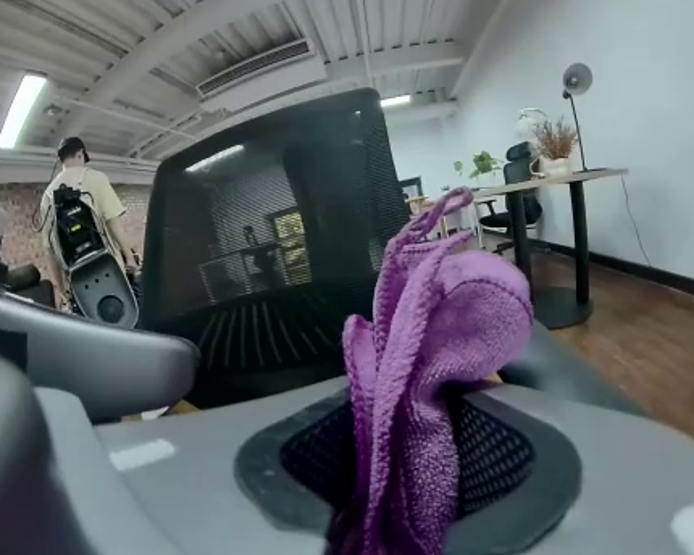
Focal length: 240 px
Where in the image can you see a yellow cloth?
This image doesn't seem to have a yellow cloth in it.
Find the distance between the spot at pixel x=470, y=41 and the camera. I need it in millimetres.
That's 1948mm.
